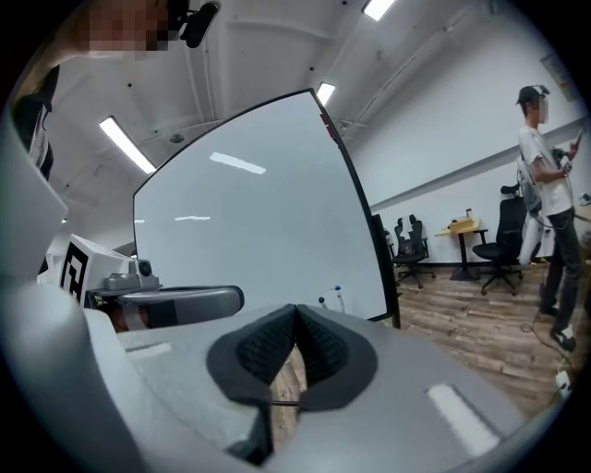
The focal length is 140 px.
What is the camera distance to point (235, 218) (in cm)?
45.0

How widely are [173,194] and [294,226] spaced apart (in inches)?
23.02

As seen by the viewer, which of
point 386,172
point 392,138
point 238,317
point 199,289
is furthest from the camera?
point 386,172

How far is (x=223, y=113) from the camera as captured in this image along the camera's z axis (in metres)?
1.628

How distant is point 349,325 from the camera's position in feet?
0.239

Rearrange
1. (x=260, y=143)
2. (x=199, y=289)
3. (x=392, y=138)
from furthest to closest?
1. (x=392, y=138)
2. (x=260, y=143)
3. (x=199, y=289)

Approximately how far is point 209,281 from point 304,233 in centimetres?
39.9

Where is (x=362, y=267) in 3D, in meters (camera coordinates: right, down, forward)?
(0.200, 0.100, 0.393)

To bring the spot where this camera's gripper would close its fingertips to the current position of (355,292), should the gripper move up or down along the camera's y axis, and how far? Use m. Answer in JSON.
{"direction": "down", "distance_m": 0.126}

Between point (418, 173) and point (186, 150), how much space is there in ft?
9.660

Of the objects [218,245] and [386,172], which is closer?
[218,245]

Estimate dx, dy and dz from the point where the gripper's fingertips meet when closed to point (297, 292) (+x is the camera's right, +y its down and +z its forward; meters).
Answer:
(0.012, 0.128, 0.311)

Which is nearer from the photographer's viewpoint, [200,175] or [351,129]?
[200,175]

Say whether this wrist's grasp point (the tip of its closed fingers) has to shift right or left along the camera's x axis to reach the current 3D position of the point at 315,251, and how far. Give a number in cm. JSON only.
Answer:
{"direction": "right", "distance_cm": 6.4}

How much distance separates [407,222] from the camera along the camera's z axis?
7.089 ft

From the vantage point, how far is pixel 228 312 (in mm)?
97

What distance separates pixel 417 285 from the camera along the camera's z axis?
5.522 ft

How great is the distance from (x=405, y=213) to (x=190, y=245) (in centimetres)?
311.6

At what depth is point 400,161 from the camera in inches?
79.11

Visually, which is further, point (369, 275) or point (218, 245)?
point (218, 245)

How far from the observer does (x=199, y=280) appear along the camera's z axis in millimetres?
470

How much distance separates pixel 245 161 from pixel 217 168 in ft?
0.399

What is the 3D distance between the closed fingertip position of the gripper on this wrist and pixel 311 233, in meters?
0.318

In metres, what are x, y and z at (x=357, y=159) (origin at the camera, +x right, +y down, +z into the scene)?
(1.459, -1.780, 2.914)

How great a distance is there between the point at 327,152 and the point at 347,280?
1.346ft

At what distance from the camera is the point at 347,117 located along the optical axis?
214.1 centimetres

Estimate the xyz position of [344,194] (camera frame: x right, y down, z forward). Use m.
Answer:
(0.148, -0.122, 0.403)
